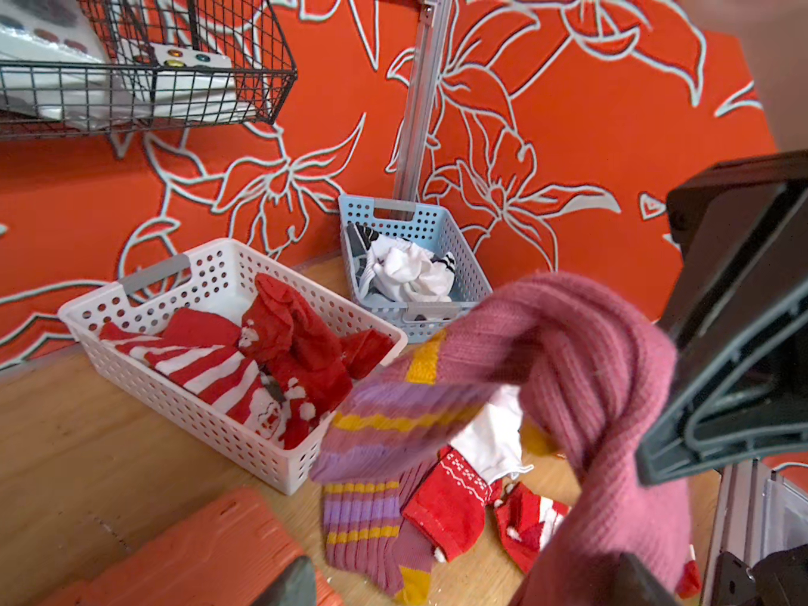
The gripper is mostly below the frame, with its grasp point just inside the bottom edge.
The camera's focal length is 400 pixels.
### Estimate how much forward motion is left before the fingertips draw level with the purple sock near x=582, y=348. No need to be exact. Tell me briefly.
Estimated 2 cm.

### Please tell me if, in the camera image, the end effector must shift up or down to be aimed at the purple sock near x=582, y=348. Answer in a sentence.
Move up in the image.

### In this wrist-cam shot, is the purple sock near x=582, y=348 right of the fingers?
yes

